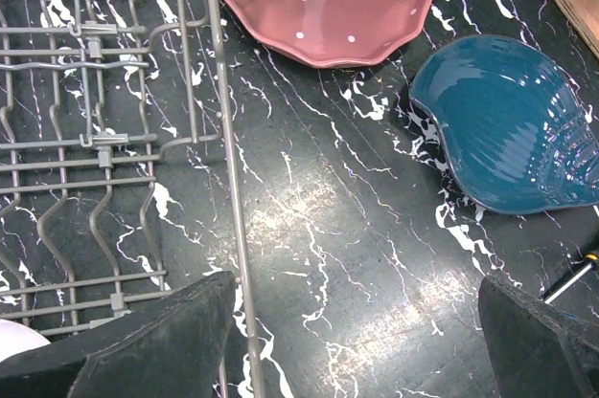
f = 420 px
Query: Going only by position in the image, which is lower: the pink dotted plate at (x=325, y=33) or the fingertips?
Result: the fingertips
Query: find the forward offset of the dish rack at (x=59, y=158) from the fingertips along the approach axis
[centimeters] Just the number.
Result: 15
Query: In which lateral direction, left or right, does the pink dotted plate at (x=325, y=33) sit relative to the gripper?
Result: left
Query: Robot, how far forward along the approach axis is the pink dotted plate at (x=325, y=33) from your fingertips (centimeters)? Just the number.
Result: 27
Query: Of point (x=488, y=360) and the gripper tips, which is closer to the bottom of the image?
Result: point (x=488, y=360)
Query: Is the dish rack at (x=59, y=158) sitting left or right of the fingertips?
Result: left
